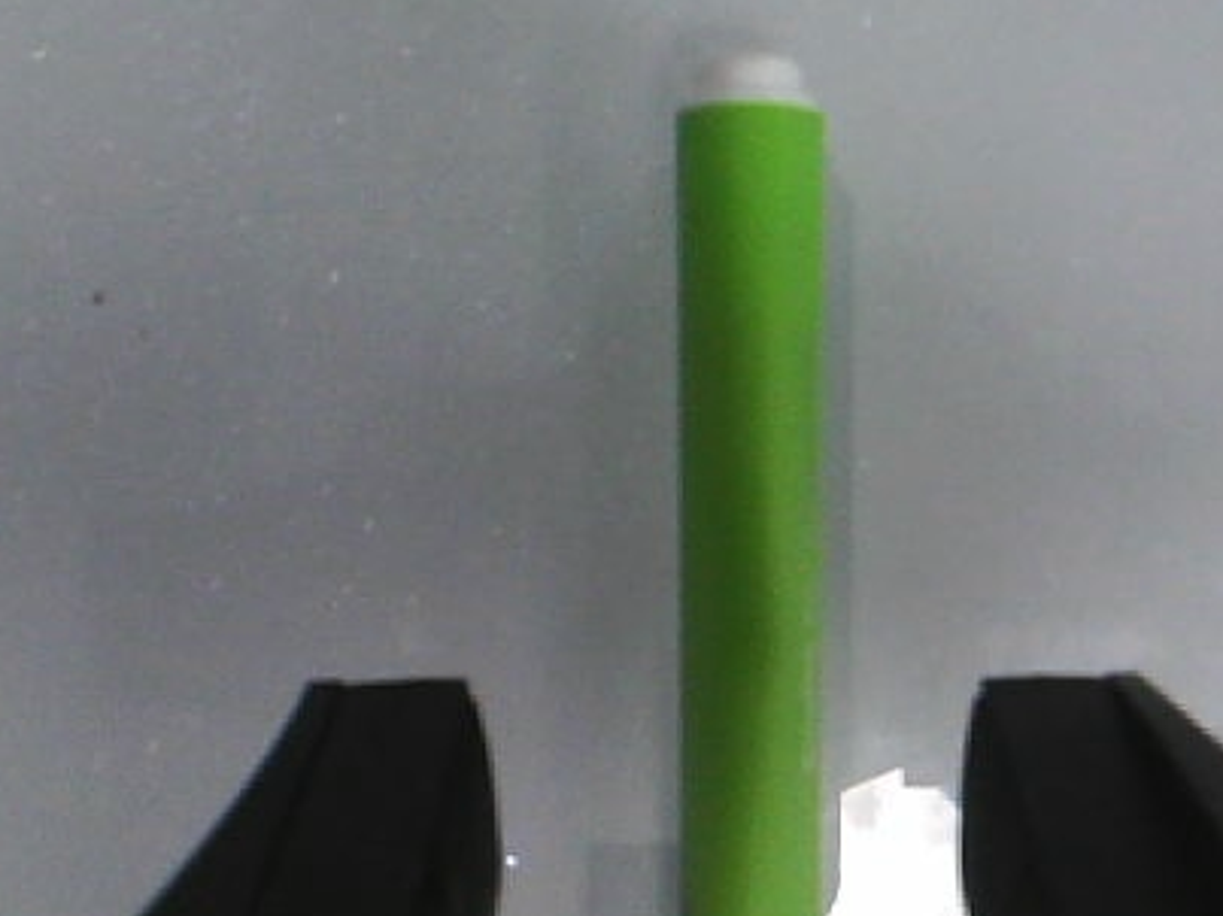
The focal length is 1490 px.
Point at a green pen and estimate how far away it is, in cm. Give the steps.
Location: (751, 131)
Endpoints: (681, 596), (820, 596)
Apparent size = 820 - 681 = 139 px
Actual size ≈ 1.6 cm
Depth = focal length * actual size / apparent size = 1490 * 1.6 / 139 = 17.2 cm
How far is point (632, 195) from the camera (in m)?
0.174
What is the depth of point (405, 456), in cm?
17.5
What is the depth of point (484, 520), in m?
0.175
